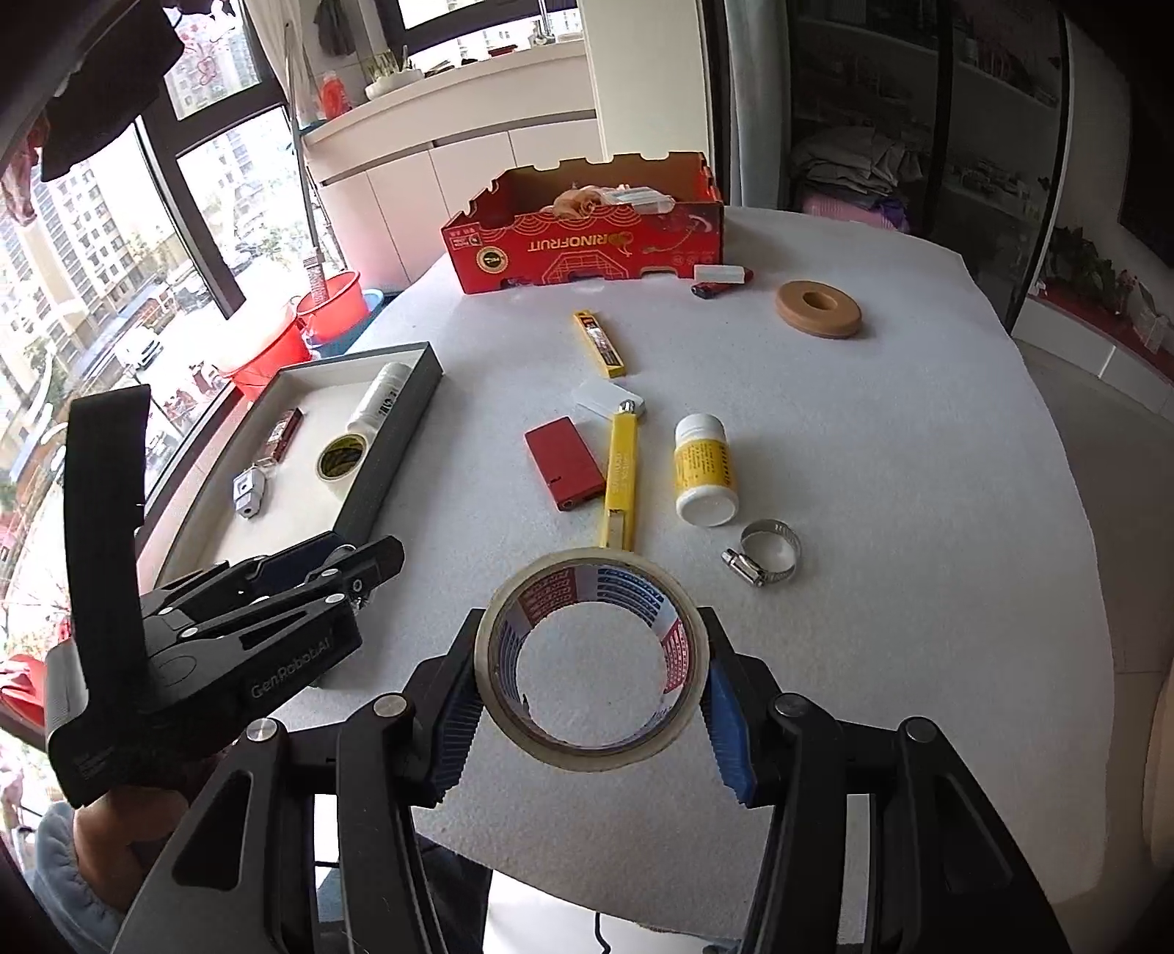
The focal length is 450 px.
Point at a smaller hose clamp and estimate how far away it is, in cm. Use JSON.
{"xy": [764, 551], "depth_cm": 24.4}
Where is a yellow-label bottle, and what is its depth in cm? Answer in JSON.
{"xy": [705, 470], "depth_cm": 23.8}
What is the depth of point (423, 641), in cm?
24.1
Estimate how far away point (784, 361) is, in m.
0.332
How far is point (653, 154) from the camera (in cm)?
81.8
